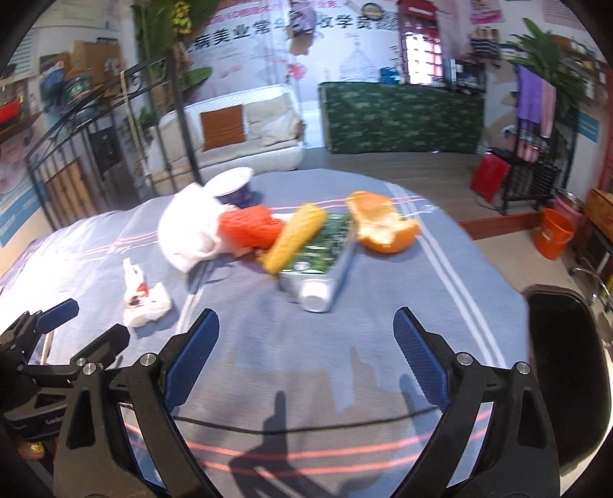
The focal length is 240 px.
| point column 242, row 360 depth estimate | 18.5 centimeters |
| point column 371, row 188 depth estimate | 42.1 centimeters |
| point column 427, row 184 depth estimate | 151.7 centimeters |
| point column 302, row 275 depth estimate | 22.6 centimeters |
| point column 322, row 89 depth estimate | 193.3 centimeters |
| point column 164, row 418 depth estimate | 4.1 centimeters |
